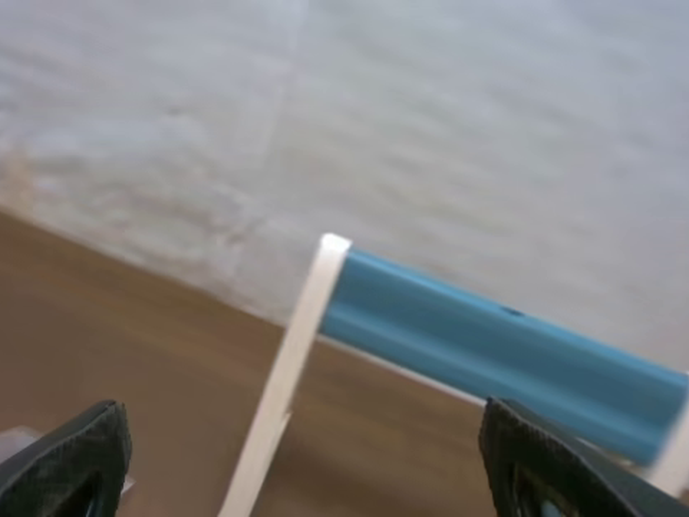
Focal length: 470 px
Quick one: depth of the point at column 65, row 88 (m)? 0.638 m.
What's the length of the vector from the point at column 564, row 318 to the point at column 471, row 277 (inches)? 5.2 in.
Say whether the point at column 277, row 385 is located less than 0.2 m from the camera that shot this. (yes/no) No.
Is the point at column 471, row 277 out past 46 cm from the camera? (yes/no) Yes.
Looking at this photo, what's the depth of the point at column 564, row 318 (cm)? 64.3 cm.
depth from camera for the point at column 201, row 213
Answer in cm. 67.2 cm.
